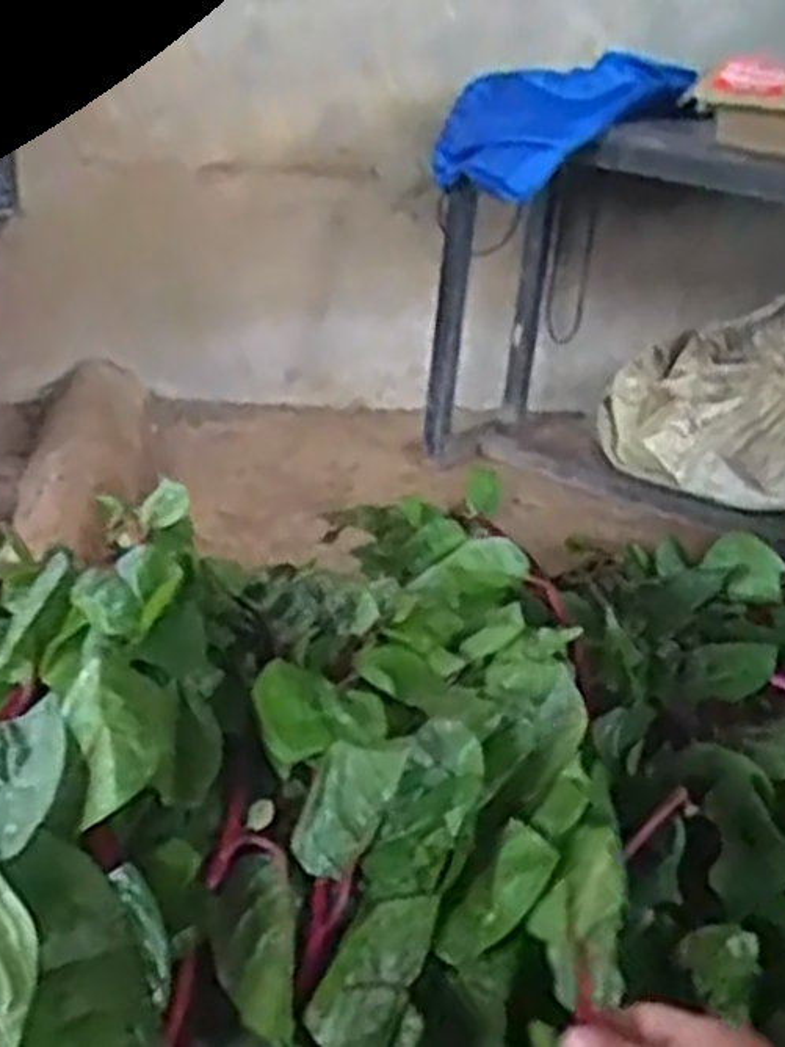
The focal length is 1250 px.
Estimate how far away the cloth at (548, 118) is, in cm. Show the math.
Opposite edges: (438, 188), (646, 56)
Actual size ≈ 26.5 cm
Size in pixels = √((646 − 438)² + (188 − 56)²) = 246 px
Distance from the camera = focal length × actual size ÷ size in pixels = 1250 × 26.5 ÷ 246 = 134.7 cm
